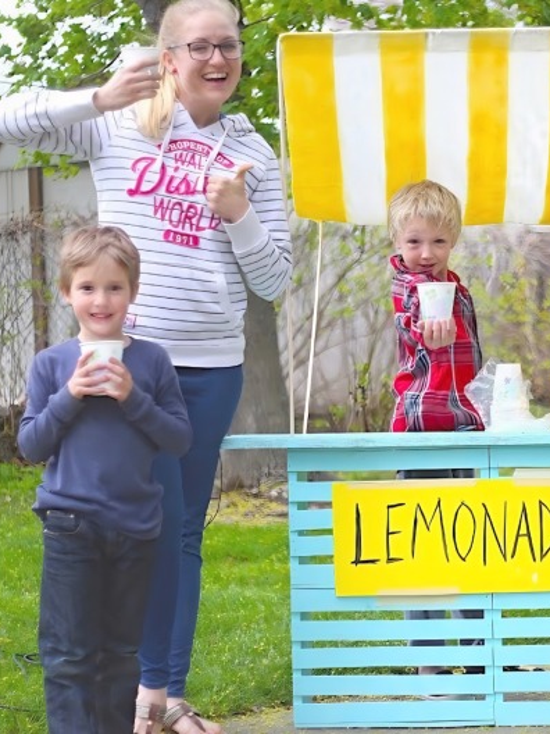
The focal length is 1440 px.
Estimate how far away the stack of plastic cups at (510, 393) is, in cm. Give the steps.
Edge pixels: (516, 363), (508, 431)
Physical size ≈ 20.6 cm
Size in the image = √((516 − 508)² + (431 − 363)²) = 68 px
Depth = focal length × physical size ÷ size in the image = 1440 × 20.6 ÷ 68 = 436.2 cm
